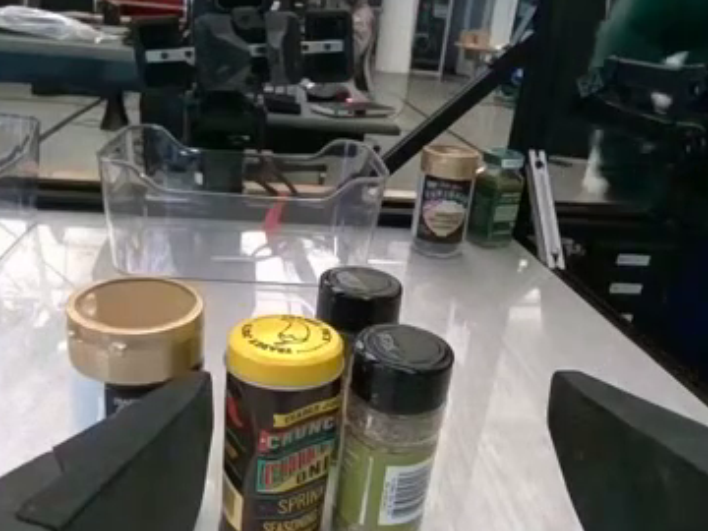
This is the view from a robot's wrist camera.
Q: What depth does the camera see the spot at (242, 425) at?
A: approx. 25.9 centimetres
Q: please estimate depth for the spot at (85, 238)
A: approx. 62.5 centimetres
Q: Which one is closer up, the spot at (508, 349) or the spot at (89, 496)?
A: the spot at (89, 496)
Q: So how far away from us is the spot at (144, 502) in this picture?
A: approx. 7.5 centimetres
